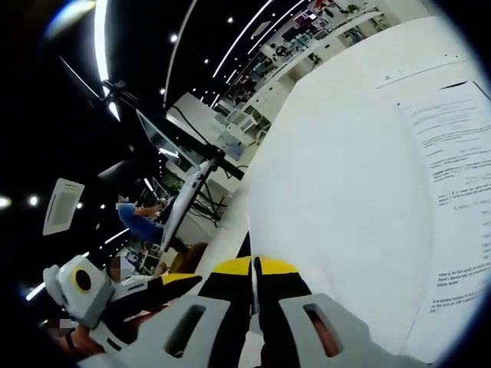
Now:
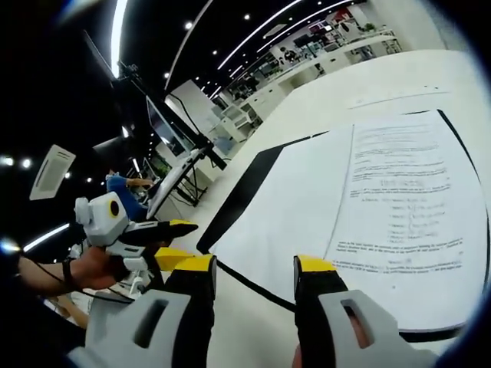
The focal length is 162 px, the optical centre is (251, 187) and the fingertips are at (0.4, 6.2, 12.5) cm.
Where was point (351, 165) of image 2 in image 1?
[424, 158]
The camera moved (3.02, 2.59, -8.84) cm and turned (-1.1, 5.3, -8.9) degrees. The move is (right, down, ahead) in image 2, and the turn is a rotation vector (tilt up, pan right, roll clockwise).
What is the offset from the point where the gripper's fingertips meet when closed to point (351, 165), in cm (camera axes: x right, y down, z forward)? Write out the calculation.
In image 1: (424, 158)
Lens distortion: too large to triangulate
Depth by eye: about 19.2 cm
Right of the camera: about 13.8 cm
Down from the camera: about -3.0 cm
From the fingertips = (right, down, depth) - fingertips = (13.8, -3.0, 19.2) - (0.4, 6.2, 12.5) = (13.4, -9.2, 6.7) cm
Between the fingers? no
